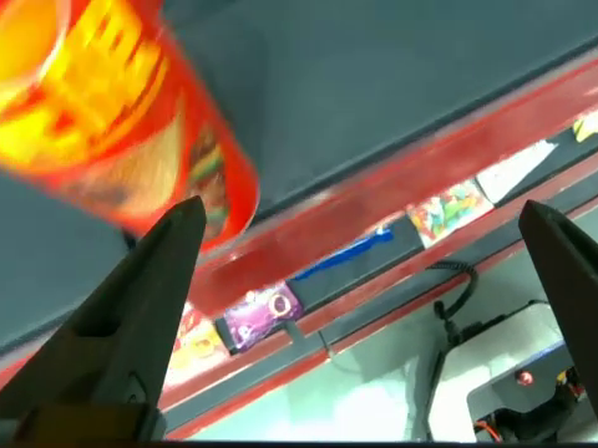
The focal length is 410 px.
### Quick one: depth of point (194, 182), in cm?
15.6

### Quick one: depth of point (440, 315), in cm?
99.8

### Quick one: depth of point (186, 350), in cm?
60.5

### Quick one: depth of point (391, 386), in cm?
100.2

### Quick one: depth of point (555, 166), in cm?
62.1

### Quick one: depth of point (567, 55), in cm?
21.7

